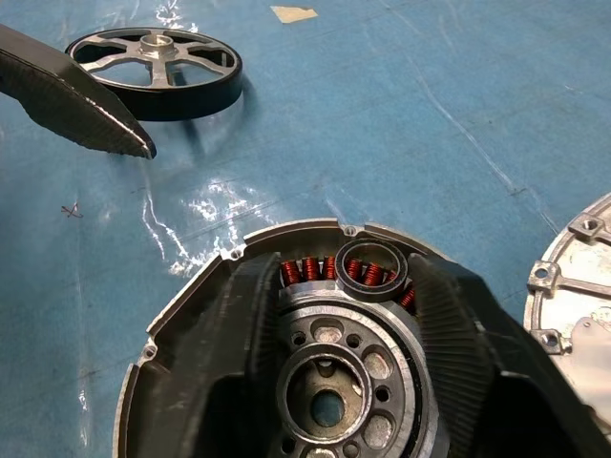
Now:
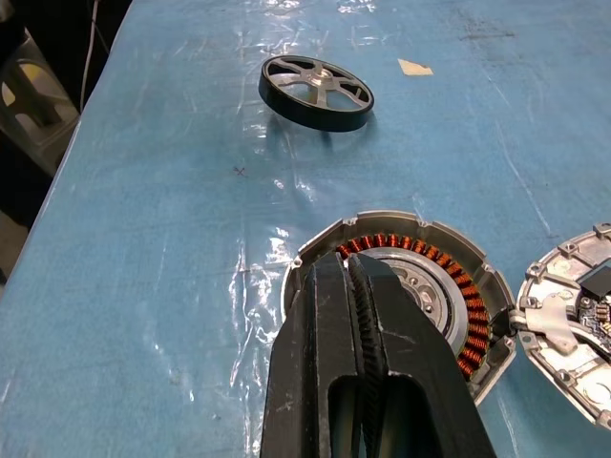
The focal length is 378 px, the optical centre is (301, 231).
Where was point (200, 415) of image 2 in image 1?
out of view
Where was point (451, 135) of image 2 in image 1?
[355, 86]
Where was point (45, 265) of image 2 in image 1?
out of view
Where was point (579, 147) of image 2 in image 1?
[515, 64]
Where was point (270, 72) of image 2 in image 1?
[81, 56]
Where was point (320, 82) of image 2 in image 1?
[157, 54]
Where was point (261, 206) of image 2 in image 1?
[105, 258]
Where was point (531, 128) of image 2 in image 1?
[451, 54]
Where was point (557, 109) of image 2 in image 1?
[475, 24]
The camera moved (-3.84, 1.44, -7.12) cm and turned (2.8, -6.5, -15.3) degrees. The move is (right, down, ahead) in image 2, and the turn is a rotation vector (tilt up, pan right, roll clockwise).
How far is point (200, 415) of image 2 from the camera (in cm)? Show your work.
Match in image 1: out of view, so can't triangulate
Depth by eye ≈ 15.8 cm
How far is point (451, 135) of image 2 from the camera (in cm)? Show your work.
Match in image 1: (355, 86)
Lens distortion: small
Without the rotation = (355, 86) rotated by (-2.8, 6.5, 15.3) degrees = (433, 128)
Disparity in x = 433 - 451 = -18 px
Pixels from centre = 433 - 301 = 132 px
Depth = (focal length · move right - pixels from centre · move ahead) / disparity = (378 · (-3.84) - 132 · (-7.12)) / (-18) = (-1451.52 - (-939.84)) / (-18) = -511.68 / (-18) = 28.4 cm
